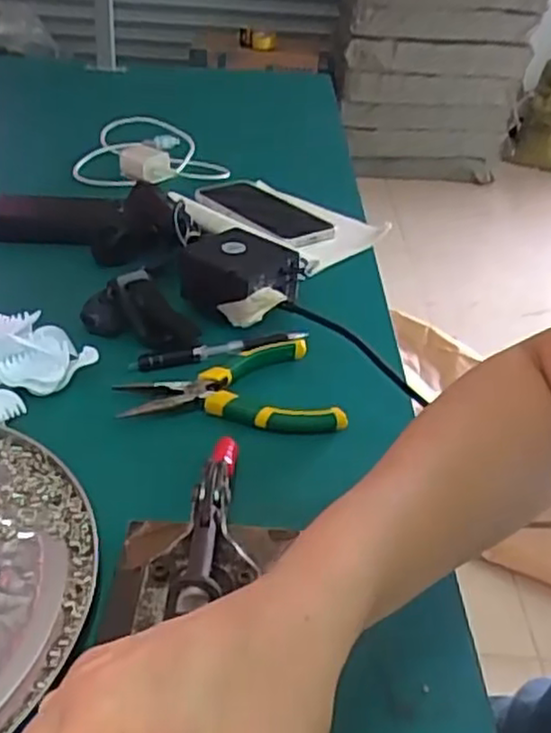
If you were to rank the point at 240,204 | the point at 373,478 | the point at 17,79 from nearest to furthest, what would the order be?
the point at 373,478
the point at 240,204
the point at 17,79

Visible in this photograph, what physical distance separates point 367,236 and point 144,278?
291 millimetres

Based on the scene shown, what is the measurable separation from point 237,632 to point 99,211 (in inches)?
22.46

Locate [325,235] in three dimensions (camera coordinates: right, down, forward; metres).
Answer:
(0.052, -0.137, 0.739)

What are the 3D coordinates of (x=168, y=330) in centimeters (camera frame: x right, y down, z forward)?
(-8.3, -2.8, 55.0)

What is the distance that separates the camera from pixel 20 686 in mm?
317

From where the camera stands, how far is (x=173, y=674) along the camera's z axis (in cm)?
20.5

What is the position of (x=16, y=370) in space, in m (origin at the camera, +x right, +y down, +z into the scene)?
(-0.188, 0.003, 0.506)

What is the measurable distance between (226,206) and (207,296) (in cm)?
21.9

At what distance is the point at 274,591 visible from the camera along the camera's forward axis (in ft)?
0.757

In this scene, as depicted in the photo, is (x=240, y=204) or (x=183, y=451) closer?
(x=183, y=451)

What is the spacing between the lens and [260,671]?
21.2cm

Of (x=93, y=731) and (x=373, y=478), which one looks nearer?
(x=93, y=731)

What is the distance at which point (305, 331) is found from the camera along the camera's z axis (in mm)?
576

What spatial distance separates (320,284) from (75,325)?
248mm

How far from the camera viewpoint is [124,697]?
20.0cm

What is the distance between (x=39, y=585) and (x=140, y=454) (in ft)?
0.413

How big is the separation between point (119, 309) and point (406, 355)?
110.4 centimetres

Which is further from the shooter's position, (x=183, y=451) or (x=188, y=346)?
(x=188, y=346)

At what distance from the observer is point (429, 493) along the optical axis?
299 millimetres

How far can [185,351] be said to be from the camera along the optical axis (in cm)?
54.3

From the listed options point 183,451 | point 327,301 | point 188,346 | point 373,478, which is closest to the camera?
point 373,478

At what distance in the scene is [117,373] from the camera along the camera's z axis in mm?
522
